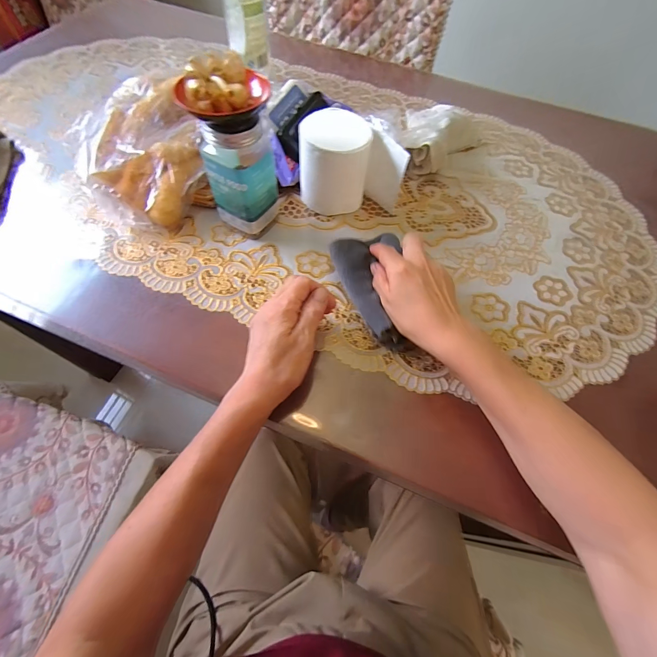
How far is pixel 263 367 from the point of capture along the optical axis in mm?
296

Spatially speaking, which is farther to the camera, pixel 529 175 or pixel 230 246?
pixel 529 175

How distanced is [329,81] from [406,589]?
91.5 centimetres

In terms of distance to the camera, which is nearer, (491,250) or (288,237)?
(491,250)

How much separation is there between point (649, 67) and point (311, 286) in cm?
194.4

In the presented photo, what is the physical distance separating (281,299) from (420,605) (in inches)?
18.90

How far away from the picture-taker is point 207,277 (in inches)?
16.60

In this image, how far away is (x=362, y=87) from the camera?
66.3cm

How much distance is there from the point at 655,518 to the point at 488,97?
928 mm

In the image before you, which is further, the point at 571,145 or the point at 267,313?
the point at 571,145

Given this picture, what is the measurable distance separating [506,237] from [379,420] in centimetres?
33.8

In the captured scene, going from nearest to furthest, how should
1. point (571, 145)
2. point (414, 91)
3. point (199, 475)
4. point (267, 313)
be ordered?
point (199, 475)
point (267, 313)
point (571, 145)
point (414, 91)

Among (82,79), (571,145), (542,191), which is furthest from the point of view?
(571,145)

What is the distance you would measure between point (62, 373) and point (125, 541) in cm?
110.9

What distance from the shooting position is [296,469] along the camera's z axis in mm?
596

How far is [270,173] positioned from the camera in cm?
39.8

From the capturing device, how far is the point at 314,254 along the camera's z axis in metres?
0.45

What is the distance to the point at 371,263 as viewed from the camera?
16.16 inches

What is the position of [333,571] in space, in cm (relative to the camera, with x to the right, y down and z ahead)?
(0.9, 41.0, 55.2)

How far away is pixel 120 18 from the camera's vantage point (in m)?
0.82

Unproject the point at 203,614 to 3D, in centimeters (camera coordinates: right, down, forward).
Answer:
(-16.2, 37.1, 42.5)

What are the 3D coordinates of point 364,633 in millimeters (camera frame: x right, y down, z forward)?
(44, 367, 394)

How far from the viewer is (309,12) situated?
81.0 cm
